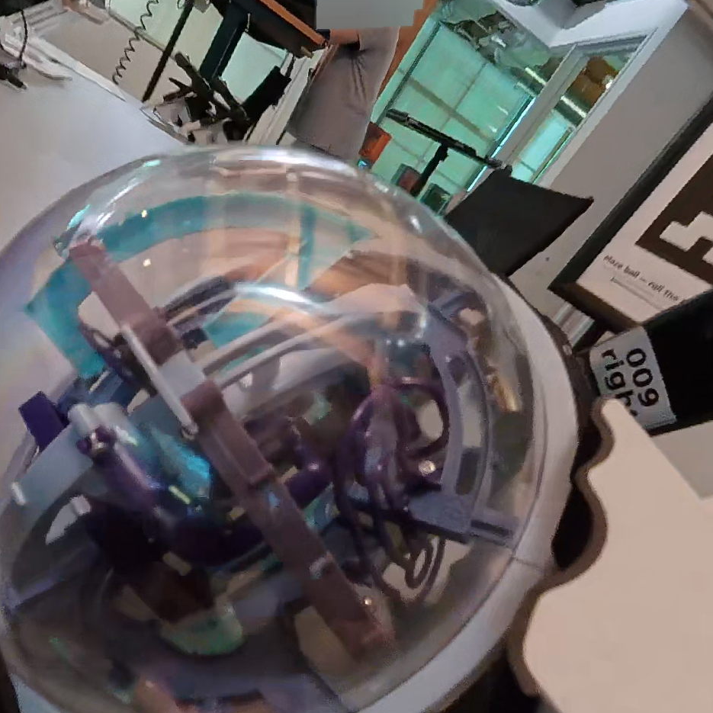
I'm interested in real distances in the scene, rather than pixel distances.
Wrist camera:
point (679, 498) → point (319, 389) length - 61 millimetres
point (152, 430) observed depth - 109 millimetres
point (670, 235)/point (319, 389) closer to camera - point (319, 389)
